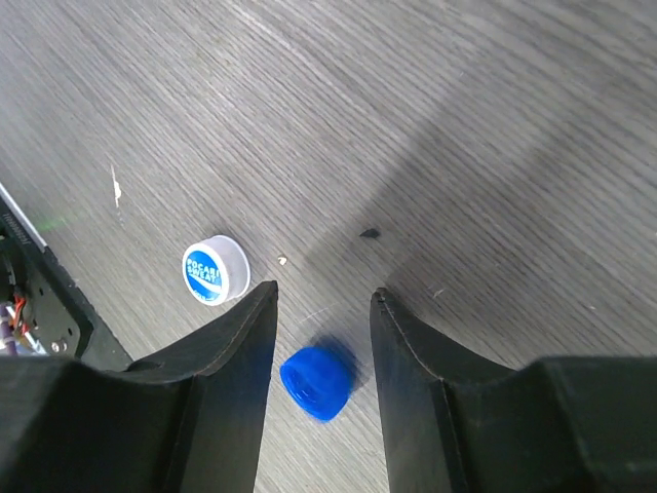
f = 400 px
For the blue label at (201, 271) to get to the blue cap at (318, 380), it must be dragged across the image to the right.
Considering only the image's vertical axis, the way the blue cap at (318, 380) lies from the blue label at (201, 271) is down.
